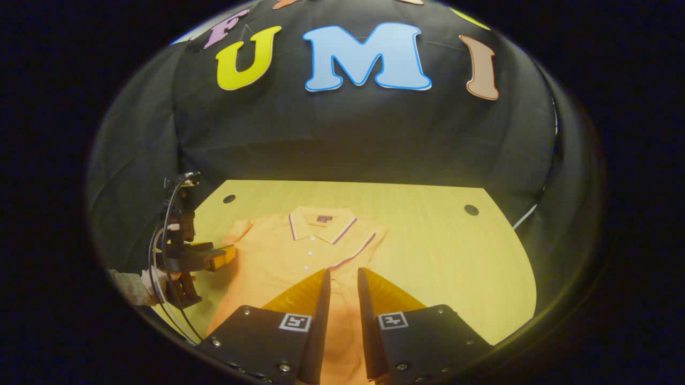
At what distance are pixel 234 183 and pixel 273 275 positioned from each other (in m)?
0.58

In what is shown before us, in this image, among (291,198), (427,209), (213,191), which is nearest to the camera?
(427,209)

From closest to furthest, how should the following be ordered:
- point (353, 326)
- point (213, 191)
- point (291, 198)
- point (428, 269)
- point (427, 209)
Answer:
point (353, 326) → point (428, 269) → point (427, 209) → point (291, 198) → point (213, 191)

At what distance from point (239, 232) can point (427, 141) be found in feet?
2.08

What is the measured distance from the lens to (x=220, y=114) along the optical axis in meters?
0.46

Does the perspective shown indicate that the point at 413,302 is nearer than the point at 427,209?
Yes

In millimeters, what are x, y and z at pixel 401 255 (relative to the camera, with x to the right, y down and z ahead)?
(135, 130, 351)

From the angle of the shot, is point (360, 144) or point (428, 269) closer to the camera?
point (428, 269)

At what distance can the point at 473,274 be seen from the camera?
0.893ft

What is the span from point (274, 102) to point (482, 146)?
71.5 cm

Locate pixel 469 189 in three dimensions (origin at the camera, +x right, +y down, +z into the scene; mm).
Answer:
(526, -67, 567)

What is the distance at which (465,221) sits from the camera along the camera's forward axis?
1.381 ft

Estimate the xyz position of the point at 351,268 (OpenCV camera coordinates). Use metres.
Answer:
(0.022, 0.141, 0.315)

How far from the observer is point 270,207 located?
1.730ft

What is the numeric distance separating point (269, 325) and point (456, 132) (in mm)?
632

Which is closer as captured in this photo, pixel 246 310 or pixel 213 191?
pixel 246 310

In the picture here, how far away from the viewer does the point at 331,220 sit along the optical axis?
18.04 inches

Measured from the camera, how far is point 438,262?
32.0 centimetres

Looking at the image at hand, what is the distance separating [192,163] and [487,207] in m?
1.23

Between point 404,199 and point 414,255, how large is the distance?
0.24m

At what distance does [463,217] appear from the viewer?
43.5cm

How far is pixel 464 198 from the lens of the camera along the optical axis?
20.51 inches

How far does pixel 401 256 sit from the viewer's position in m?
0.35
